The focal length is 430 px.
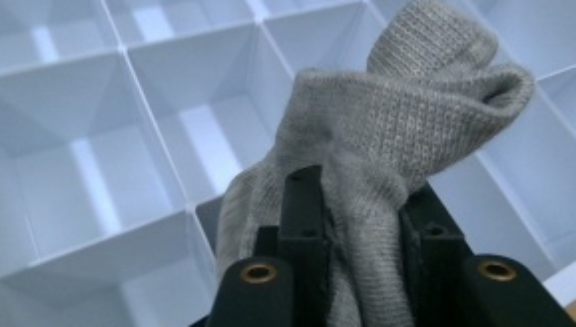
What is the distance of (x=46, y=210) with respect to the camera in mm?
192

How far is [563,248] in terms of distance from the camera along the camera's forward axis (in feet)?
0.665

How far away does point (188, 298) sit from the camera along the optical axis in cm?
18.4

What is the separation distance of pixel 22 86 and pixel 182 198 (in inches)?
2.96

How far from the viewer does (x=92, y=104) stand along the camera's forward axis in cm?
19.5

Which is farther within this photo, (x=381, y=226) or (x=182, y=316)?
(x=182, y=316)

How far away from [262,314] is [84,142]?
0.180 metres

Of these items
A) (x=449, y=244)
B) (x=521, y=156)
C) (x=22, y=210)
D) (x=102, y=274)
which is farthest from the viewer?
(x=521, y=156)

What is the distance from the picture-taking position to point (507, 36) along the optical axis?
0.879 ft

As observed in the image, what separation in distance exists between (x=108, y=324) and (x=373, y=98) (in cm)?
15.1

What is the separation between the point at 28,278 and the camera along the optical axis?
137 mm

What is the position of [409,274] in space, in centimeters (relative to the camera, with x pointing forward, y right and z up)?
(7.4, 2.1, -1.9)

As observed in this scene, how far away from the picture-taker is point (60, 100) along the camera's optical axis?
0.184 meters

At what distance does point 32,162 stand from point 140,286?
2.99 inches

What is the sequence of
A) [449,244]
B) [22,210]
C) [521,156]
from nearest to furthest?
1. [449,244]
2. [22,210]
3. [521,156]

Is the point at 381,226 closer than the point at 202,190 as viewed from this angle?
Yes

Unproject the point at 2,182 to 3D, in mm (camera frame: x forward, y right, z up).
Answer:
(172, -109, -7)

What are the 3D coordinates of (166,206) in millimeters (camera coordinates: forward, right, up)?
(202, -55, -20)

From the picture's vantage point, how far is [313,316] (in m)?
0.072

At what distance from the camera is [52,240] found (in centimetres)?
18.7

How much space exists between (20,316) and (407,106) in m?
0.129

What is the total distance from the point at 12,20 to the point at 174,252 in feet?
0.490
